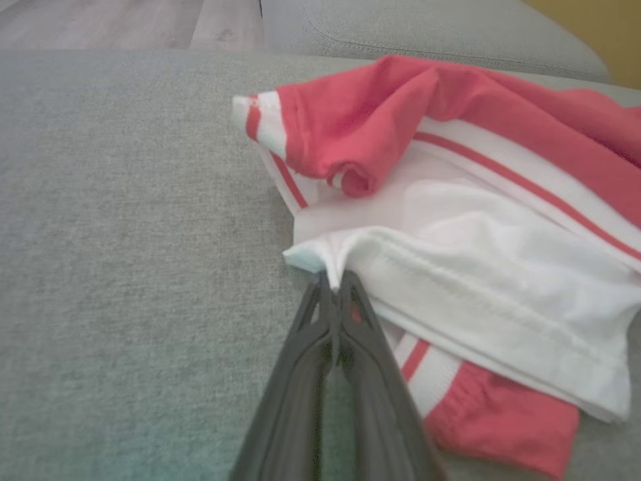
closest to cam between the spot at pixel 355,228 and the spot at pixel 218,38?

The spot at pixel 355,228.

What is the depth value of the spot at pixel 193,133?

16.8 cm.

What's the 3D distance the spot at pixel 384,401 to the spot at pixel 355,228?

6.0 cm.

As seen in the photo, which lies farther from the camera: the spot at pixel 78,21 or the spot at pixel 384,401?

The spot at pixel 78,21.

